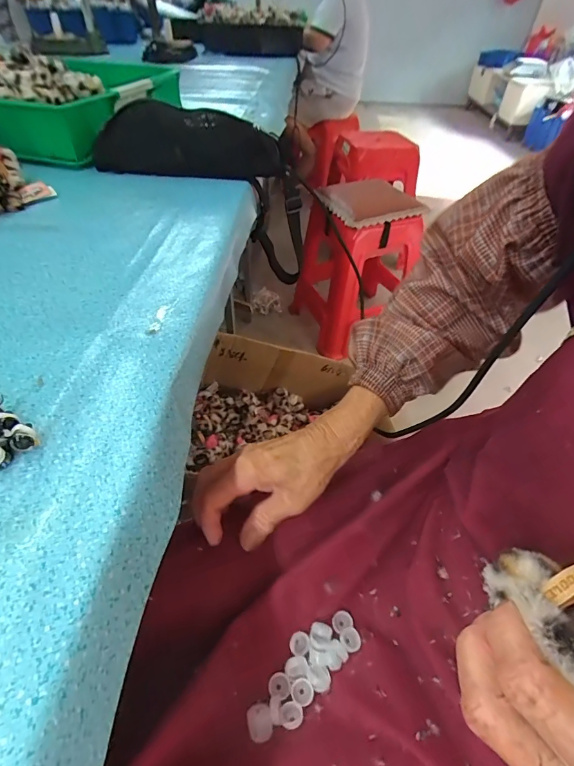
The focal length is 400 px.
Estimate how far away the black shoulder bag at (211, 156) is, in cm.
63.6
